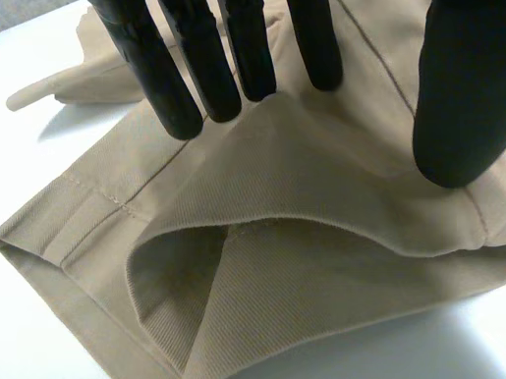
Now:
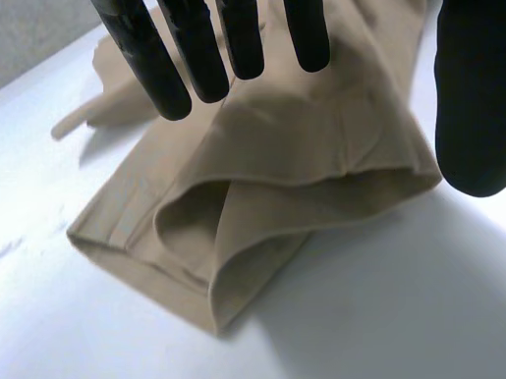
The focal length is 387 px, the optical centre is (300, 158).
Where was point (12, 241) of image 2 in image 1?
out of view
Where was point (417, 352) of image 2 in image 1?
out of view
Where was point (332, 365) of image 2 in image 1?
out of view
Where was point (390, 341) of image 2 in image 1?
out of view
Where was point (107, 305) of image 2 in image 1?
[26, 328]
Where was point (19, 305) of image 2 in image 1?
out of view
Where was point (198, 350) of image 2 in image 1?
out of view
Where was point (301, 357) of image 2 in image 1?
out of view
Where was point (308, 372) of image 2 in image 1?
out of view
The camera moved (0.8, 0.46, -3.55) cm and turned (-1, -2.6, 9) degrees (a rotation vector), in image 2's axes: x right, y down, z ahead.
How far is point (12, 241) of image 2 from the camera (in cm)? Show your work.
Same point in image 1: out of view, so can't triangulate
Depth by eye ≈ 26.3 cm
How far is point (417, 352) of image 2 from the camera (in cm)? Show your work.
Same point in image 1: out of view, so can't triangulate
Depth by eye ≈ 12.0 cm
